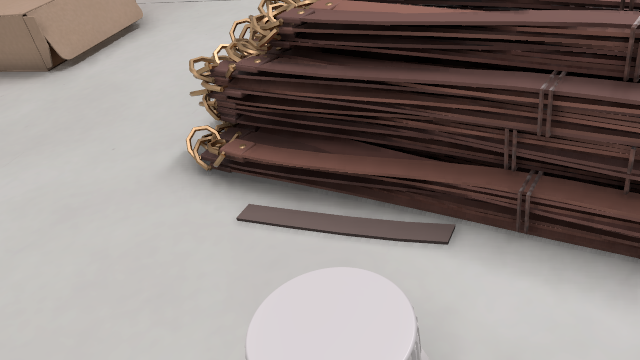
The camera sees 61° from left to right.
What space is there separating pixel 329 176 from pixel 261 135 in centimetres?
9.1

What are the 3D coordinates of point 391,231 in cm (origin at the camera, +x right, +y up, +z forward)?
(4.8, -3.5, 36.9)

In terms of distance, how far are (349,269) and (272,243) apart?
18.7cm

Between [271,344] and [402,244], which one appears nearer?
[271,344]

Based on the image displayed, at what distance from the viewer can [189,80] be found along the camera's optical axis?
67.2cm

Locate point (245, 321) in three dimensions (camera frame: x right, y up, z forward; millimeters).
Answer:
(-45, -85, 328)

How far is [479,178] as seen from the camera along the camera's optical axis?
35.6cm

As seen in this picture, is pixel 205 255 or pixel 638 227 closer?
pixel 638 227

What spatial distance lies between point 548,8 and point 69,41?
67.6 centimetres

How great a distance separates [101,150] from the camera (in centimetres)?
55.4

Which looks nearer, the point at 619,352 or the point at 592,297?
the point at 619,352

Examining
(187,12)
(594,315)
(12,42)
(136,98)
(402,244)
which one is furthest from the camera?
(187,12)

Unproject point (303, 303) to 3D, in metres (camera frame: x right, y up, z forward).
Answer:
(-0.006, -0.043, 0.193)

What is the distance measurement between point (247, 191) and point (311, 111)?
0.083 m

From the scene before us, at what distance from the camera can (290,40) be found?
16.98 inches

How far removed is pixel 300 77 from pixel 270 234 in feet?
0.396

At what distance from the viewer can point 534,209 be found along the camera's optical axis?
0.339 m

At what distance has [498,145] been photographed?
352 millimetres

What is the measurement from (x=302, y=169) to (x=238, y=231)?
0.238 feet

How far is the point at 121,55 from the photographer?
0.802 m

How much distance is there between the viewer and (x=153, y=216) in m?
0.439

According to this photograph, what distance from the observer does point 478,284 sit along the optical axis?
320 mm

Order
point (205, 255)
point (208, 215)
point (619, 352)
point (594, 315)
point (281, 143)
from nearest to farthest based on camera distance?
point (619, 352)
point (594, 315)
point (205, 255)
point (208, 215)
point (281, 143)
